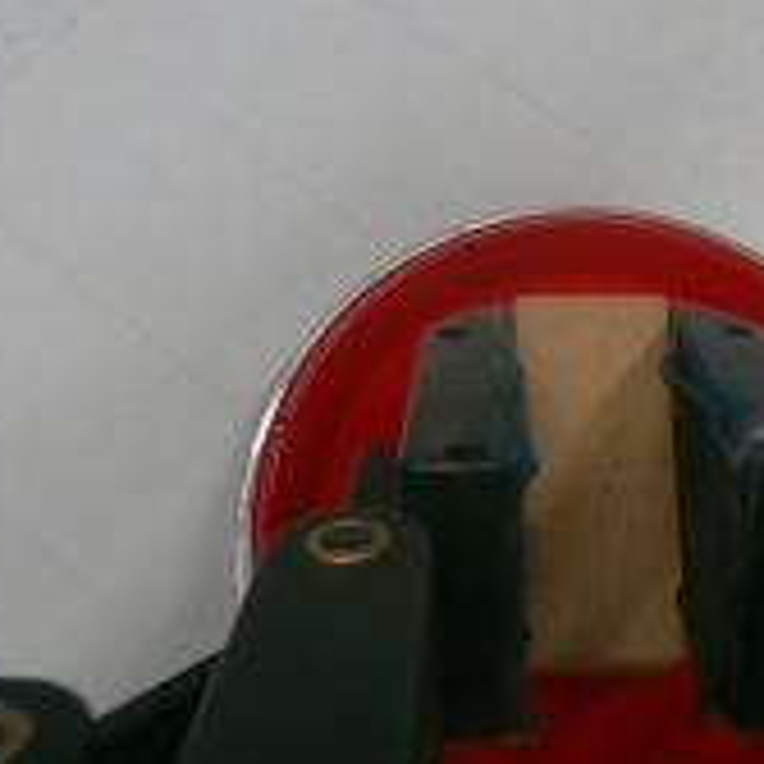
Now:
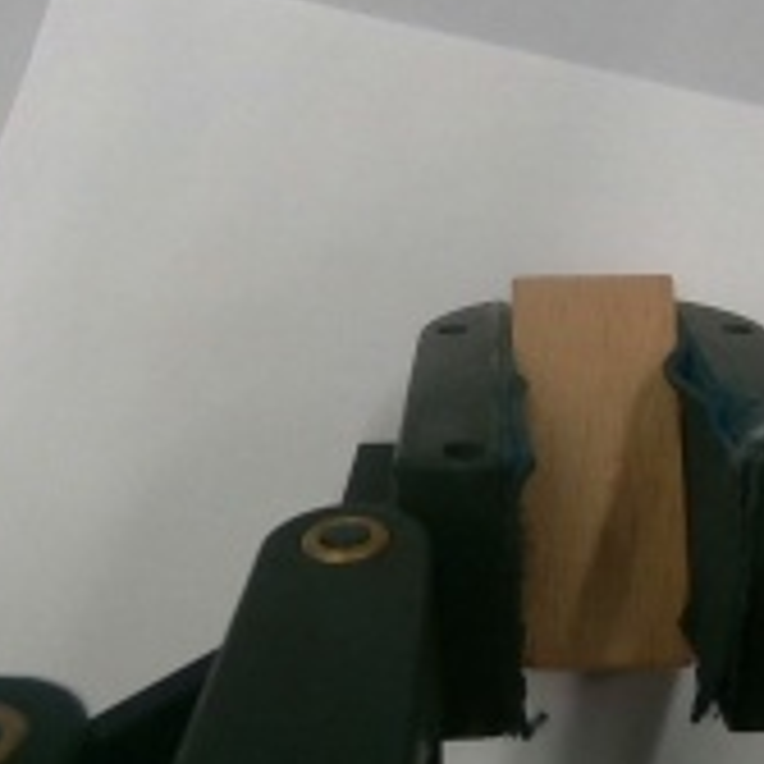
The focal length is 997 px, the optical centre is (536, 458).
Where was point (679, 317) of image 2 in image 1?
moved
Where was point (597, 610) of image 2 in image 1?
moved
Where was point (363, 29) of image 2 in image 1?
out of view
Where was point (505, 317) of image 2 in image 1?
moved
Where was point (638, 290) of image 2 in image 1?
moved
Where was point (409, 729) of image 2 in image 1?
on the gripper
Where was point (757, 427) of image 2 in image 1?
on the gripper
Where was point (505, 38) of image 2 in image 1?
out of view
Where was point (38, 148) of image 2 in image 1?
out of view
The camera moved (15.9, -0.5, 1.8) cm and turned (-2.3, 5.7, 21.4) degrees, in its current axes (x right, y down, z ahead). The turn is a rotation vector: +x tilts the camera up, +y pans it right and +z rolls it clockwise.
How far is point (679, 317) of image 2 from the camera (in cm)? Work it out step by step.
In image 1: it moved, so can't triangulate
Depth ≈ 10.3 cm
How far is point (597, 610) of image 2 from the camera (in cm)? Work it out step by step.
In image 1: it moved, so can't triangulate
Depth ≈ 9.6 cm
